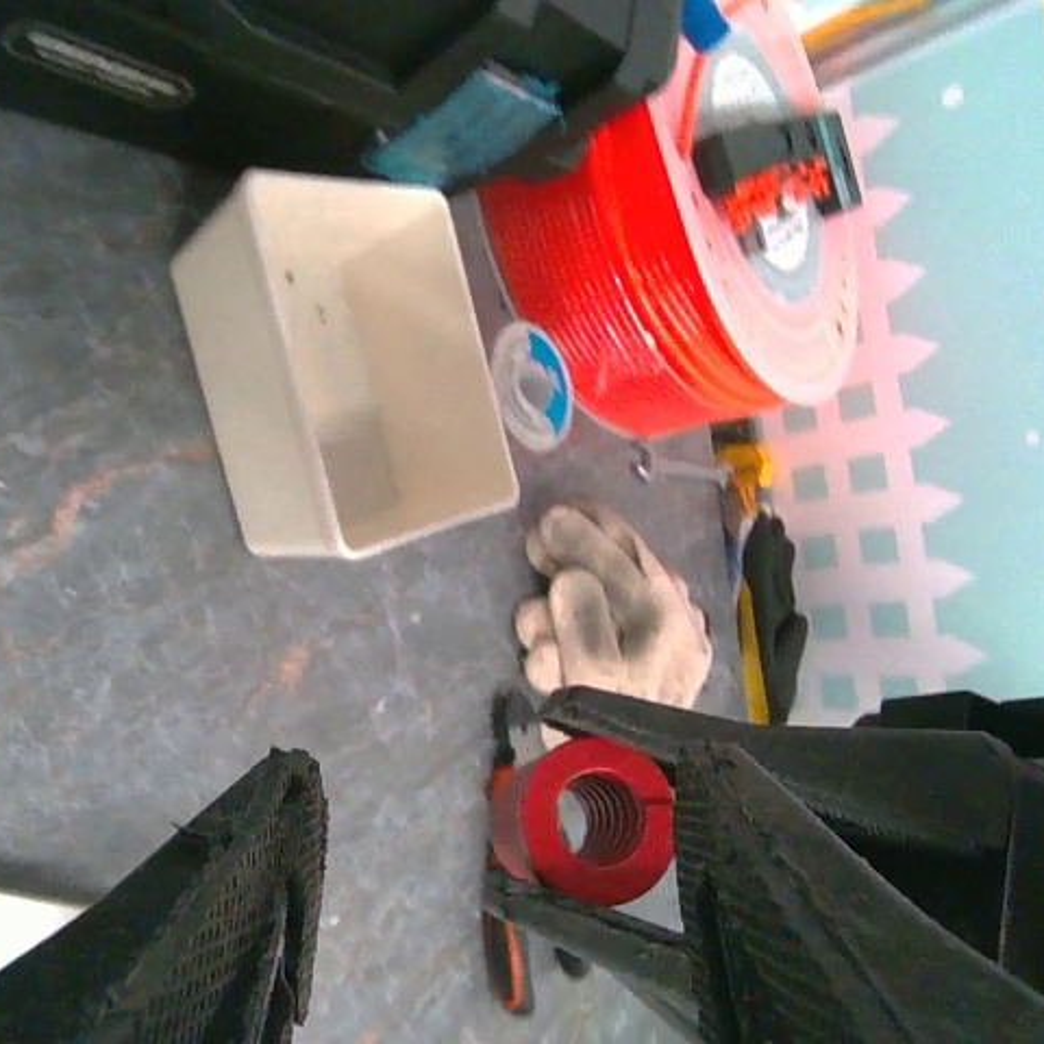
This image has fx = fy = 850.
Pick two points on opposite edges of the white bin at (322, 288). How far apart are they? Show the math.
True size ≈ 12.1 cm
Edge pixels: (205, 389), (476, 322)
Size in pixels = sqrt((476 - 205)^2 + (389 - 322)^2) = 279 px
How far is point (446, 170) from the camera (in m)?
0.373
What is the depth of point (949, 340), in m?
0.651
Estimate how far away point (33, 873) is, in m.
0.284
